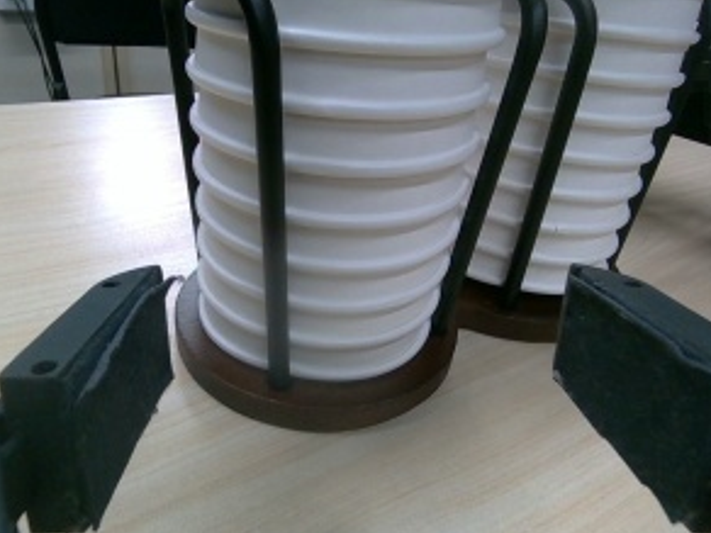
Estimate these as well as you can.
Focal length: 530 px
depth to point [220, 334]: 0.18 metres
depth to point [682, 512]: 0.07 metres
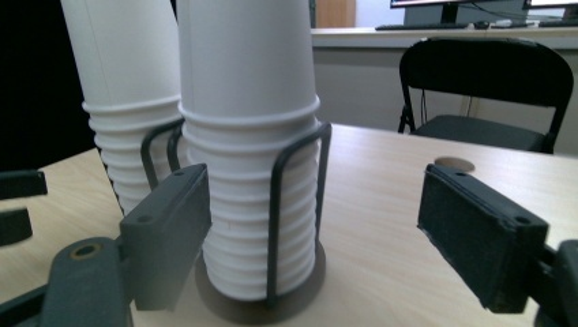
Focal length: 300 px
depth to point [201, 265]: 0.24 metres
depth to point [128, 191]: 0.23 metres
